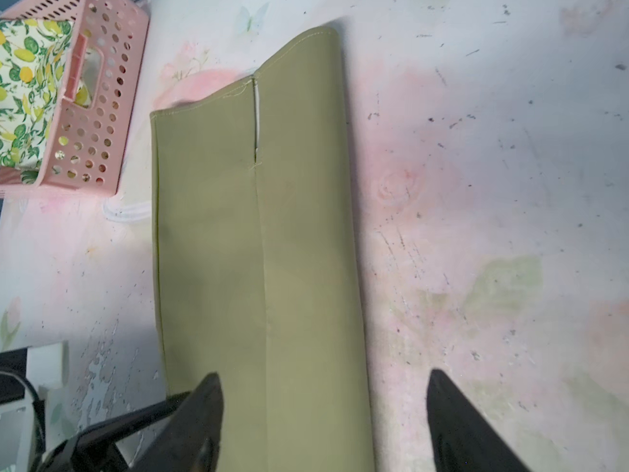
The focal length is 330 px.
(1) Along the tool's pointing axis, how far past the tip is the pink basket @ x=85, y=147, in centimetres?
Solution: Around 29.4 cm.
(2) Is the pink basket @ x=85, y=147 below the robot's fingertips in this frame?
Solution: No.
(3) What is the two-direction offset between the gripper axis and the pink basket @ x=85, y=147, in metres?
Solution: 0.260 m left, 0.026 m down.
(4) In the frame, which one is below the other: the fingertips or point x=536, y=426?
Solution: Point x=536, y=426.
